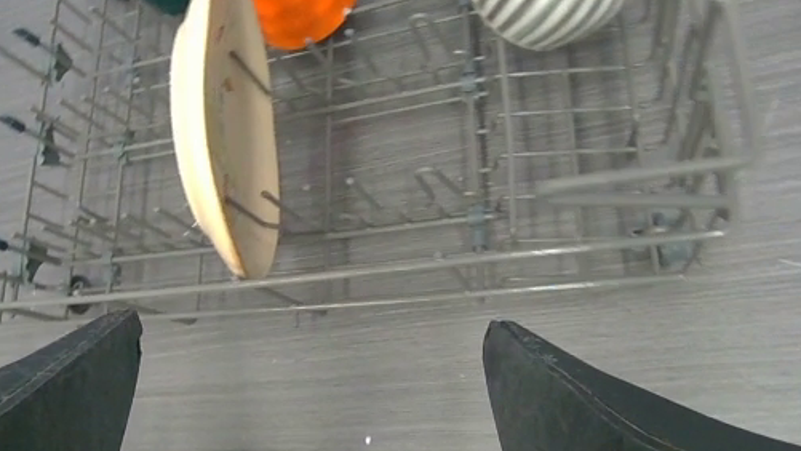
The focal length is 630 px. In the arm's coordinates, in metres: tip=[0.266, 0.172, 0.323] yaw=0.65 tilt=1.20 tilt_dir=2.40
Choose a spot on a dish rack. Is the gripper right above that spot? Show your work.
Dish rack: pixel (462, 167)
Going straight down, the gripper lands at: (505, 410)
Offset right in the picture ≈ -0.016 m
Offset up in the picture ≈ 0.176 m
Picture right, in the arm's axes = (cos(yaw), sin(yaw)) = (cos(0.65), sin(0.65)) = (0.796, 0.605)
Picture up, in the arm's axes = (-sin(yaw), cos(yaw)) = (-0.605, 0.796)
Move = offset right · picture right + offset up · picture up = -0.016 · (0.796, 0.605) + 0.176 · (-0.605, 0.796) = (-0.119, 0.130) m
Goal = tip + move = (0.266, 0.172) + (-0.119, 0.130) = (0.147, 0.302) m
Length of the move = √((-0.119)² + 0.130²) = 0.176 m
Lined up (within 0.02 m)? 0.176 ≥ 0.02, so no
